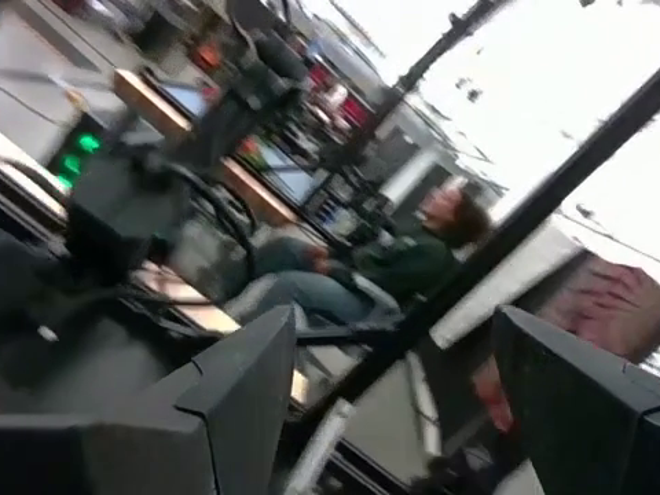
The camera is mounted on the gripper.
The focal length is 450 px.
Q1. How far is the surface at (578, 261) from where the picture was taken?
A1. 3093mm.

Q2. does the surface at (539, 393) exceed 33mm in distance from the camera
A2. Yes.

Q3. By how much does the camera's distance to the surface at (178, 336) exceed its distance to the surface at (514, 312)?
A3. 558mm.

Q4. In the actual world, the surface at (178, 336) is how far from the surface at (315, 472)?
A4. 270mm.

